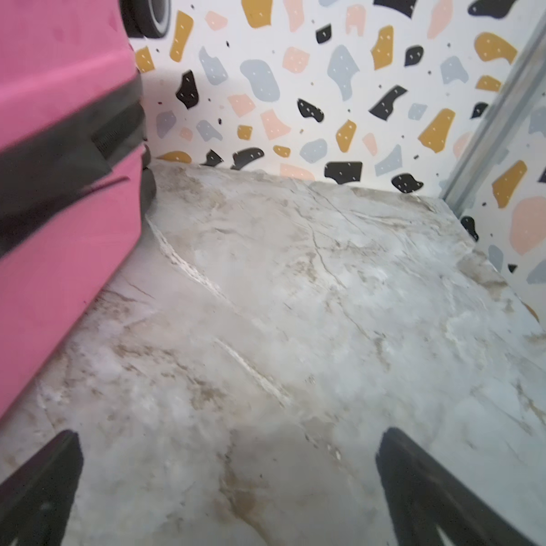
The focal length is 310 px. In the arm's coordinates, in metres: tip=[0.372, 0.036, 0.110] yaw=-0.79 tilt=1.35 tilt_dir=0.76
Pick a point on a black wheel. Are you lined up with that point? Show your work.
Black wheel: pixel (150, 21)
Where the gripper would land if lowered straight down: (213, 531)
Error right in the picture ≈ -0.076 m
Error up in the picture ≈ 0.264 m
Picture right, in the arm's axes = (cos(yaw), sin(yaw)) = (cos(-0.79), sin(-0.79)) = (0.704, -0.710)
Picture up, in the arm's axes = (-sin(yaw), cos(yaw)) = (0.710, 0.704)
Move = error right × picture right + error up × picture up = -0.076 × (0.704, -0.710) + 0.264 × (0.710, 0.704) = (0.134, 0.240) m
Goal = tip + move = (0.372, 0.036) + (0.134, 0.240) = (0.506, 0.276) m
Distance to move = √(0.134² + 0.240²) = 0.275 m
Lined up (within 0.02 m)? 0.275 ≥ 0.02, so no
